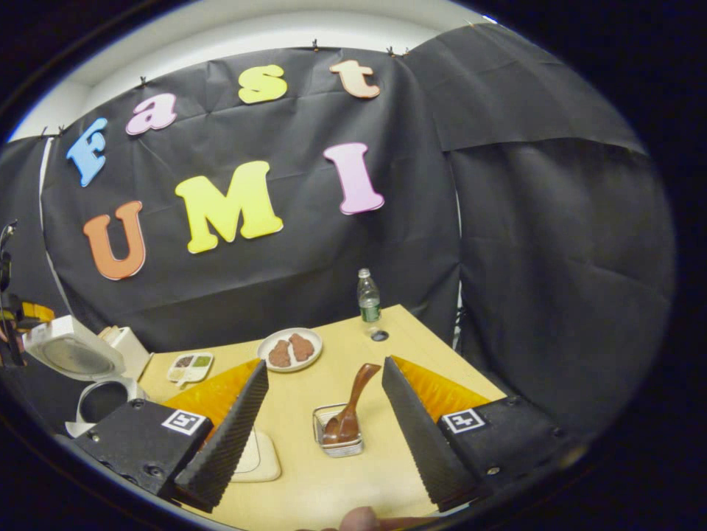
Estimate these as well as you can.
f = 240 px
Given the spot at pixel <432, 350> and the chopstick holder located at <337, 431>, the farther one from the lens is the spot at pixel <432, 350>.
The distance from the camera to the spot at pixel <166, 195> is 60.4 centimetres.
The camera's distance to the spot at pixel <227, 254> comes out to 72.1 centimetres.
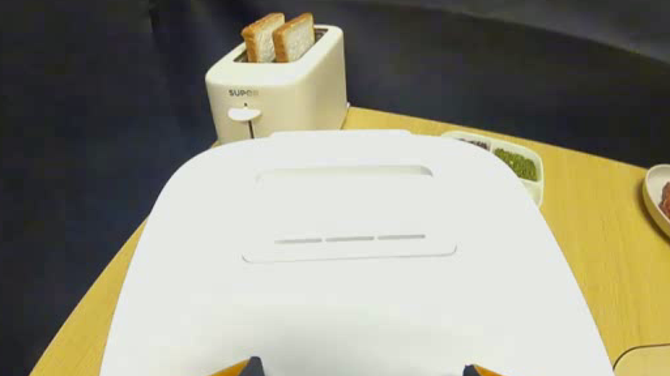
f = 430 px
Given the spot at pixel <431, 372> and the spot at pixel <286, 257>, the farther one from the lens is the spot at pixel <286, 257>.
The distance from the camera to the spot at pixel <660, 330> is 29.5 centimetres.
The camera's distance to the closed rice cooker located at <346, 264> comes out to 18.8 centimetres.
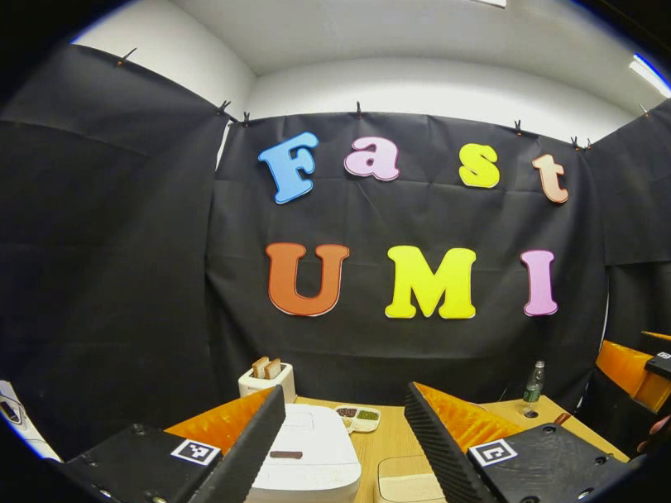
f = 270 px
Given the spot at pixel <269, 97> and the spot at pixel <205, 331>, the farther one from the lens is the spot at pixel <269, 97>.
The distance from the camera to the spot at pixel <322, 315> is 91.4 centimetres.
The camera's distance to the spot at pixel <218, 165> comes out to 106.6 centimetres.
